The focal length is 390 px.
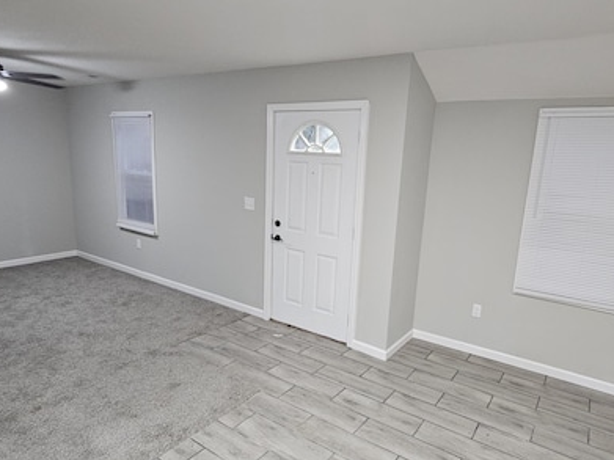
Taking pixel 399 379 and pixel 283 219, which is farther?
pixel 283 219

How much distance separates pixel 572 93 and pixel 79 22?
11.4 feet

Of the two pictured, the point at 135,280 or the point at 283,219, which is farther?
the point at 135,280

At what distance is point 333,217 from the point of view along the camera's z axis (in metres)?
3.52

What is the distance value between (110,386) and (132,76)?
3.45m

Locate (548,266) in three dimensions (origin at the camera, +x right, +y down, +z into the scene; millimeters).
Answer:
(1950, 293, 3046)

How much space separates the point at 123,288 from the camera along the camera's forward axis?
4995 millimetres

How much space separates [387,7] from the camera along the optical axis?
2.12 meters

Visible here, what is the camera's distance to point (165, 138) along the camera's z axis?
476cm

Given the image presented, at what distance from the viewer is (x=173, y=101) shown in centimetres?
463

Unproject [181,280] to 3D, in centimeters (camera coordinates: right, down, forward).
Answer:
(-153, 63, 495)

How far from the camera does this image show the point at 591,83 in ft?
8.85

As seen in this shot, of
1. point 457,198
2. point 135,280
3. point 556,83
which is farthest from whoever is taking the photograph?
point 135,280

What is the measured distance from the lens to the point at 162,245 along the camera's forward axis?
5.08m

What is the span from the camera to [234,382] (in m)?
2.98

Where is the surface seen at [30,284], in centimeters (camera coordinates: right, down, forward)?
(-336, 68, 503)

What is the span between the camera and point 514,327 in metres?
3.27

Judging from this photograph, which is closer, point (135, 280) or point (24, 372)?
point (24, 372)

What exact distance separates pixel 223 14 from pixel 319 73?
1.21 metres

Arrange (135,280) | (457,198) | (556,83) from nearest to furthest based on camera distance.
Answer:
1. (556,83)
2. (457,198)
3. (135,280)

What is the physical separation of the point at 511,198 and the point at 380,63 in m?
1.52

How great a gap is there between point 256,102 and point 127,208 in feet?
8.77

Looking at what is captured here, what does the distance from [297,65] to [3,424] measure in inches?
133
